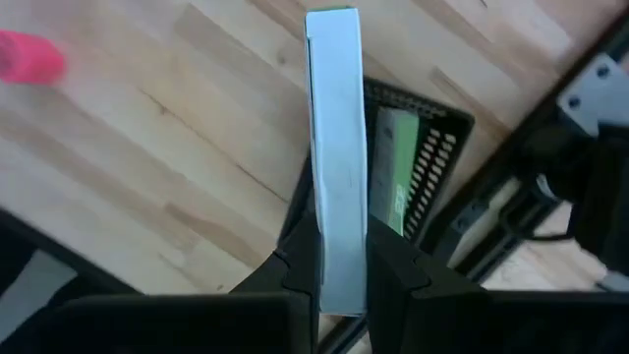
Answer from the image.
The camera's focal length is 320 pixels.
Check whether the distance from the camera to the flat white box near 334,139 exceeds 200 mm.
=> no
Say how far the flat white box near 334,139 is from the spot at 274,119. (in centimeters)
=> 22.0
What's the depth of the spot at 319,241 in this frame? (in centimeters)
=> 8.4
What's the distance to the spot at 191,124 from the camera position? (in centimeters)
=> 30.0
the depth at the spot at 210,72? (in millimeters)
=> 287
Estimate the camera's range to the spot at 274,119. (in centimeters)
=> 29.8
